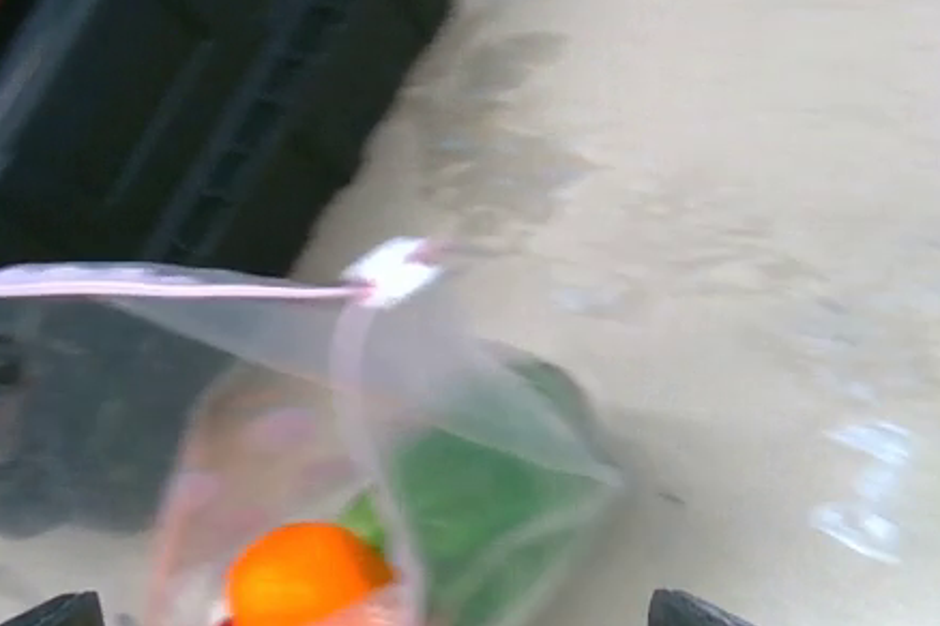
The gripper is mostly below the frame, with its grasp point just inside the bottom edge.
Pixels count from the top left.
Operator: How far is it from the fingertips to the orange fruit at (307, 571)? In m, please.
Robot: Around 0.190 m, I'd say.
